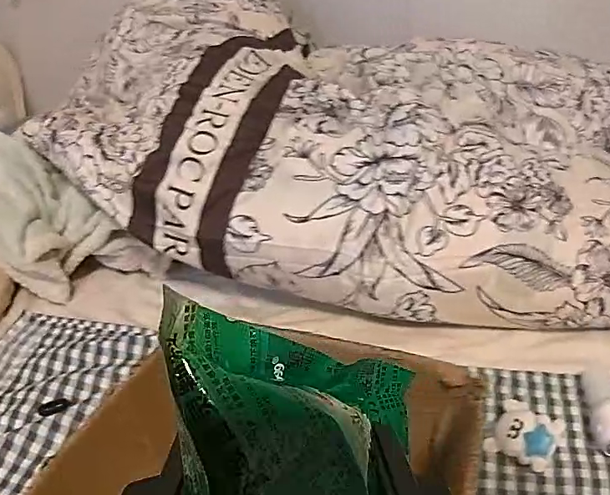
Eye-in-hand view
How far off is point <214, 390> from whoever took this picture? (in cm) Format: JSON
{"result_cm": 7.9}

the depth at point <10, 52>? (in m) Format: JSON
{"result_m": 1.468}

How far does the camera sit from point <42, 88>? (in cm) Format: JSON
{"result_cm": 150.9}

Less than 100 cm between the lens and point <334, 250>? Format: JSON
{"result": true}

